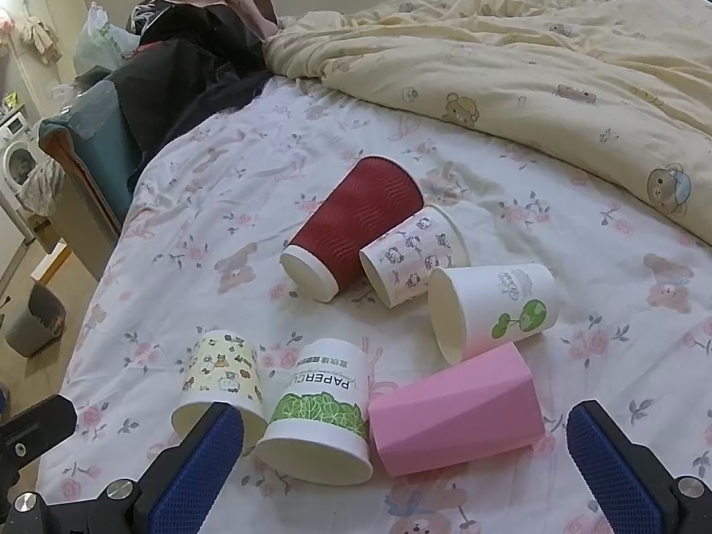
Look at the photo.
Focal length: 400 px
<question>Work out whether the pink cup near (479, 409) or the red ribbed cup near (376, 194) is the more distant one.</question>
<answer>The red ribbed cup is deeper.</answer>
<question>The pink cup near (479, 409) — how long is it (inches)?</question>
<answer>Roughly 3.7 inches.</answer>
